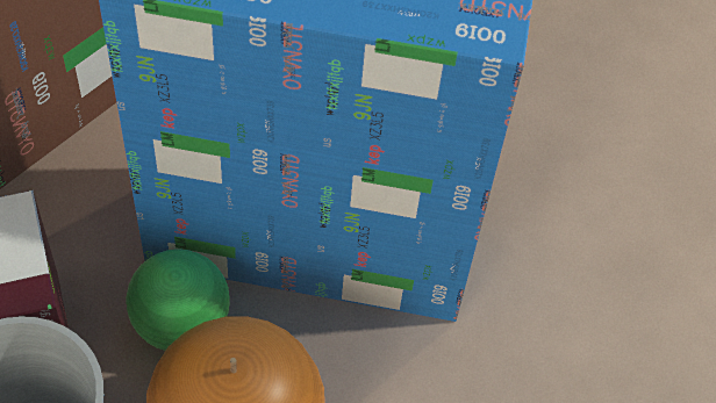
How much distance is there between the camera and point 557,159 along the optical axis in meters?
0.697

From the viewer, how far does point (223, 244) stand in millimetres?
616

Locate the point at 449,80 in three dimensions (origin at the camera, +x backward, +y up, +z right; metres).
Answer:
(-0.481, 0.046, 0.034)

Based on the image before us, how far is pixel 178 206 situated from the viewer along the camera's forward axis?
59.3 cm

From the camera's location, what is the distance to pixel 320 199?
1.857ft

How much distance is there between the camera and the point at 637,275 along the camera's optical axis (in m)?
0.661

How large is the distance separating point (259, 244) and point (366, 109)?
0.424 ft

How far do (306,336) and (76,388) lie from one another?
12.3 centimetres

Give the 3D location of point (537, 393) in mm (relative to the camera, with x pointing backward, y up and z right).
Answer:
(-622, -94, 88)

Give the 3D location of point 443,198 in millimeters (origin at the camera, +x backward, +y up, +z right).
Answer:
(-548, 2, 37)

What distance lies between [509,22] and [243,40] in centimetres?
10.0

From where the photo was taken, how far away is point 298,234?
59.5 centimetres

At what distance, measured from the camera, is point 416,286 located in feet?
2.023

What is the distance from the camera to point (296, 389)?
546 millimetres

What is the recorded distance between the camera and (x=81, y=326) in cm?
62.8
